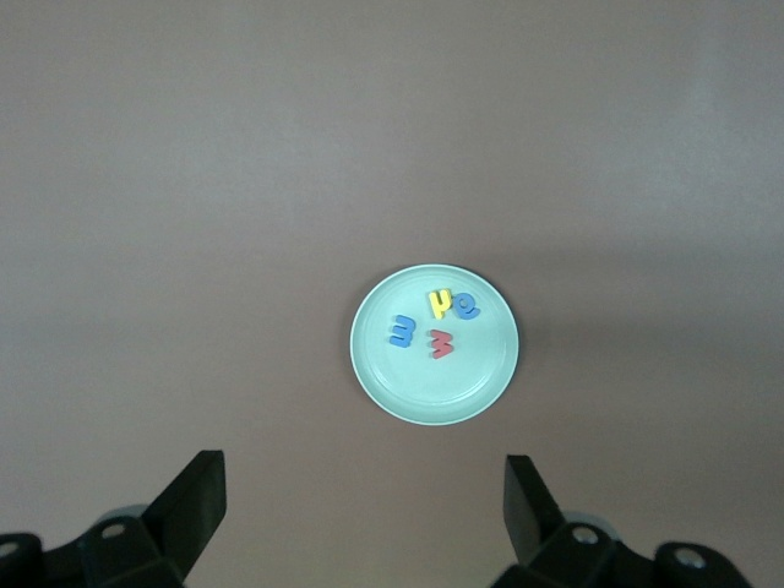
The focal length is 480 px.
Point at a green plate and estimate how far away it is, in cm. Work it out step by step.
Position in the image: (423, 388)
Endpoints: (350, 344), (518, 344)
Size in pixels = 518 - 350 = 168 px
Physical size ~ 19.9 cm
Distance = focal length * physical size / size in pixels = 480 * 19.9 / 168 = 56.9 cm
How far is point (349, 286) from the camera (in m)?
0.580
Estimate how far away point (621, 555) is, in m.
0.103
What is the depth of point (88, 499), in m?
0.656
